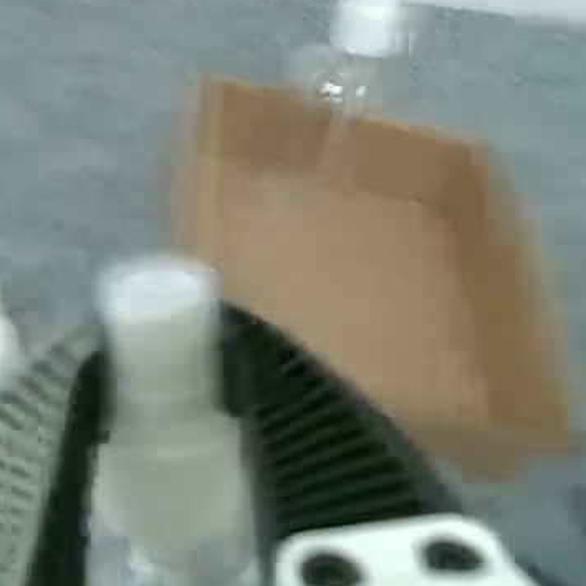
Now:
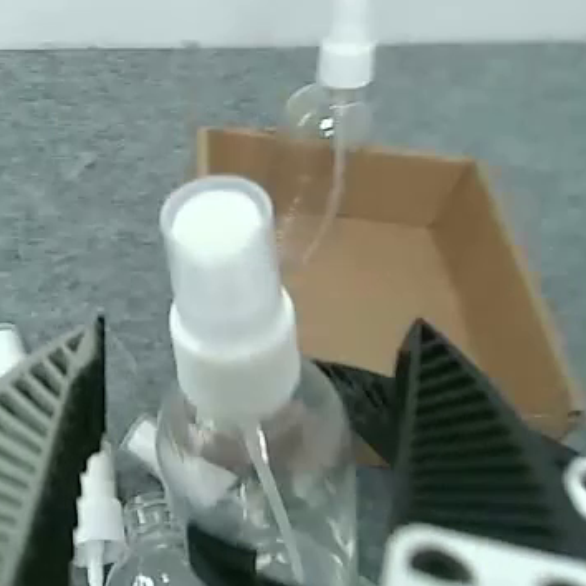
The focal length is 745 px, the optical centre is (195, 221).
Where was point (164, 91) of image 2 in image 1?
[167, 18]
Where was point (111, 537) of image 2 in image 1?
hidden
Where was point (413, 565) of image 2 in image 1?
on the gripper
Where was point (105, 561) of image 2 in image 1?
hidden
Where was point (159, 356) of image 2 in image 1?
hidden
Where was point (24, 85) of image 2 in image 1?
out of view
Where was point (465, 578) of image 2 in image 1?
on the gripper
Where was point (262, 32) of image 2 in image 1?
out of view
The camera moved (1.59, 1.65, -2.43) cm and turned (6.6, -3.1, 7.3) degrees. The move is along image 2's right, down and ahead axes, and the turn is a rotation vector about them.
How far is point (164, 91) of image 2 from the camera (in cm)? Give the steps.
In image 1: (167, 18)
Lens distortion: small
With the camera's turn undone = (167, 18) rotated by (-6.6, 3.1, -7.3) degrees = (188, 110)
Disparity in x = 188 - 164 = 24 px
Pixels from centre = 188 - 195 = -7 px
Depth = (focal length * move right - pixels from centre * move ahead) / disparity = (745 * 1.59 - (-7) * (-2.43)) / 24 = (1184.55 - 17.01) / 24 = 1167.54 / 24 = 48.6 cm
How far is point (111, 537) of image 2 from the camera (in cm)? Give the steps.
In image 1: hidden, so can't triangulate
Estimated depth ~ 26.0 cm
